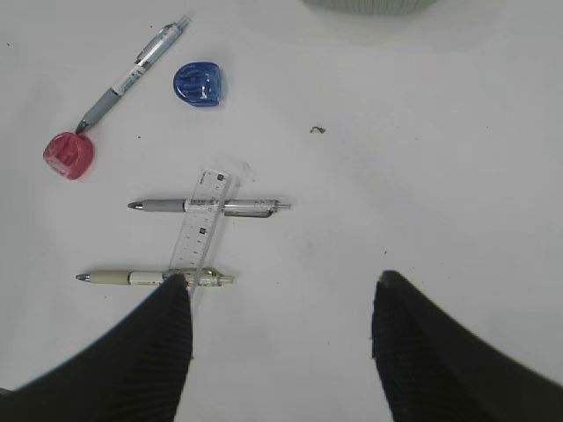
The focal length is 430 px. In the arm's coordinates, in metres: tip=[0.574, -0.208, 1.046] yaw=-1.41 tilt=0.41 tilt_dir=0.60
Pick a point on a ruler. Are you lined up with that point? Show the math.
Ruler: at (212, 186)
Where the gripper would land: (327, 206)
Gap right in the image ≈ -0.102 m
Gap up in the image ≈ 0.017 m
Image right, in the arm's axes = (cos(yaw), sin(yaw)) = (cos(-1.41), sin(-1.41)) = (0.160, -0.987)
Image up, in the arm's axes = (-sin(yaw), cos(yaw)) = (0.987, 0.160)
Move = gap right × image right + gap up × image up = -0.102 × (0.160, -0.987) + 0.017 × (0.987, 0.160) = (0.000, 0.103) m
Goal = tip + move = (0.574, -0.208) + (0.000, 0.103) = (0.574, -0.105) m
Distance to move = √(0.000² + 0.103²) = 0.103 m
Lined up (within 0.02 m)? 0.103 ≥ 0.02, so no
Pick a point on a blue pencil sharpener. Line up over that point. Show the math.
Blue pencil sharpener: at (196, 79)
Where the gripper would land: (327, 206)
Gap right in the image ≈ -0.115 m
Gap up in the image ≈ 0.112 m
Image right, in the arm's axes = (cos(yaw), sin(yaw)) = (cos(-1.41), sin(-1.41)) = (0.160, -0.987)
Image up, in the arm's axes = (-sin(yaw), cos(yaw)) = (0.987, 0.160)
Move = gap right × image right + gap up × image up = -0.115 × (0.160, -0.987) + 0.112 × (0.987, 0.160) = (0.092, 0.131) m
Goal = tip + move = (0.574, -0.208) + (0.092, 0.131) = (0.666, -0.077) m
Distance to move = √(0.092² + 0.131²) = 0.160 m
Lined up to begin with (within 0.02 m)? 0.160 ≥ 0.02, so no
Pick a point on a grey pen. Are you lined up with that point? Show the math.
Grey pen: at (169, 34)
Where the gripper would land: (327, 206)
Gap right in the image ≈ -0.144 m
Gap up in the image ≈ 0.155 m
Image right, in the arm's axes = (cos(yaw), sin(yaw)) = (cos(-1.41), sin(-1.41)) = (0.160, -0.987)
Image up, in the arm's axes = (-sin(yaw), cos(yaw)) = (0.987, 0.160)
Move = gap right × image right + gap up × image up = -0.144 × (0.160, -0.987) + 0.155 × (0.987, 0.160) = (0.130, 0.167) m
Goal = tip + move = (0.574, -0.208) + (0.130, 0.167) = (0.704, -0.041) m
Distance to move = √(0.130² + 0.167²) = 0.212 m
Lined up (within 0.02 m)? 0.212 ≥ 0.02, so no
